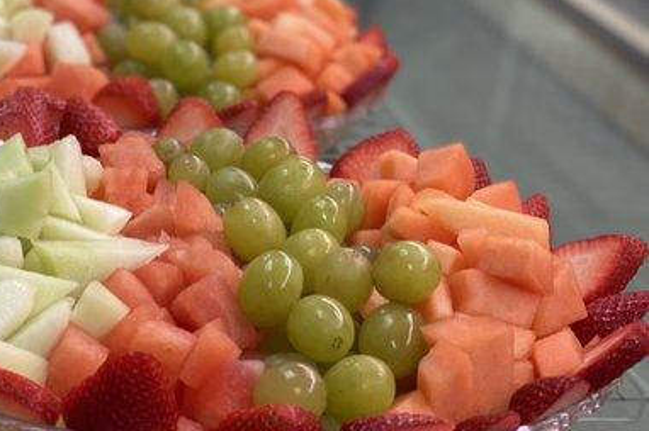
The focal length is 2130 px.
Q: Estimate the physical length of the cantaloupe chunk @ 491,297 from the picture.
[1] 2.8 cm
[2] 1.5 cm
[3] 10.2 cm
[4] 5.3 cm
A: [1] 2.8 cm
Q: Camera distance of the green grape @ 270,287?
[1] 92.6 cm
[2] 64.2 cm
[3] 44.5 cm
[4] 30.8 cm
A: [2] 64.2 cm
Q: What's the grasp width for the green grape @ 270,287?
A: 1.8 cm
Q: Range to the cantaloupe chunk @ 491,297?
[1] 66.5 cm
[2] 46.9 cm
[3] 133.3 cm
[4] 94.1 cm
A: [1] 66.5 cm
